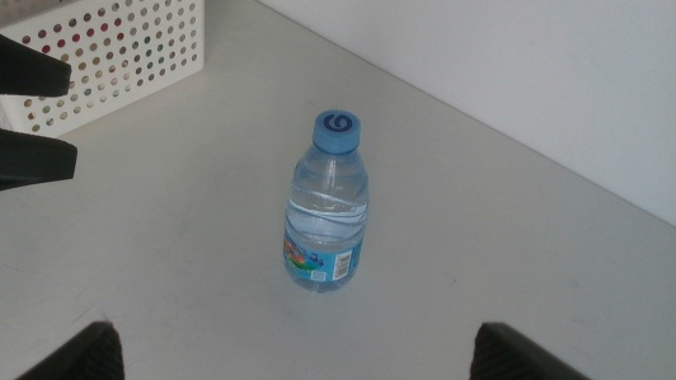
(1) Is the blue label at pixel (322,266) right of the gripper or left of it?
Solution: right
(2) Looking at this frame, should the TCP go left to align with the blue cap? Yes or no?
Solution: No
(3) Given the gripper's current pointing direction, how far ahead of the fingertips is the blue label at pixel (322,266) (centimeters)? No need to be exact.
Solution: 30
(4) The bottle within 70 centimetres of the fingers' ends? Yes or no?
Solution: Yes
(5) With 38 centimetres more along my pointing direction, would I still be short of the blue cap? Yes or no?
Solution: No
